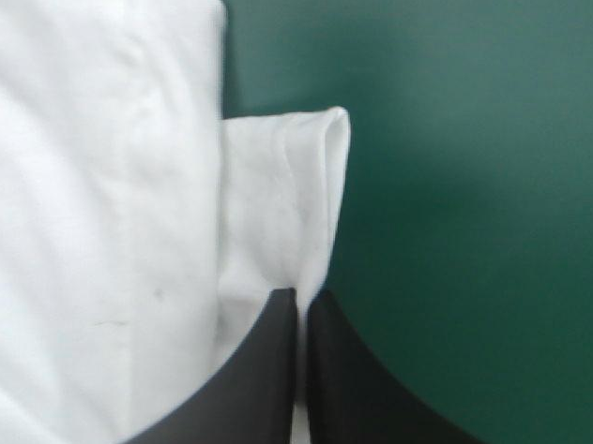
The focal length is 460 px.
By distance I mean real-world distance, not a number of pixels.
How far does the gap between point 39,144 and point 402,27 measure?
0.390 feet

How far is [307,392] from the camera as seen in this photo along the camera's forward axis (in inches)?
4.17

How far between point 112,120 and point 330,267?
0.088 meters

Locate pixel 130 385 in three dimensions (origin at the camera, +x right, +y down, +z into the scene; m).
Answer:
(-0.060, 0.059, 0.173)

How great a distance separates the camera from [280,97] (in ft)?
0.477

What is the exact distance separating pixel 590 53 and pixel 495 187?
46mm

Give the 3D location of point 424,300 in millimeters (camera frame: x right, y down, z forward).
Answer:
(46, 28, 167)

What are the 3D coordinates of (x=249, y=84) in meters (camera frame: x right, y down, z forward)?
(-0.015, -0.044, 0.145)

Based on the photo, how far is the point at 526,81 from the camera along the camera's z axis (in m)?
0.136

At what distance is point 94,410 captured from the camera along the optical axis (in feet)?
0.582

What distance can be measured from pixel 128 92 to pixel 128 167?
0.079 feet

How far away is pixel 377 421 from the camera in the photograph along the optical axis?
0.220 feet

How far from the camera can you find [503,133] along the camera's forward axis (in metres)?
0.143

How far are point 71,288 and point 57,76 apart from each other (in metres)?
0.072

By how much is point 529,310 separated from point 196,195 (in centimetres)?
12.1

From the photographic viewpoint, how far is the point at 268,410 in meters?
0.069

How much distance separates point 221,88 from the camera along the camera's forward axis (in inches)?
5.76

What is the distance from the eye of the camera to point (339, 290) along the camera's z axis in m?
0.169
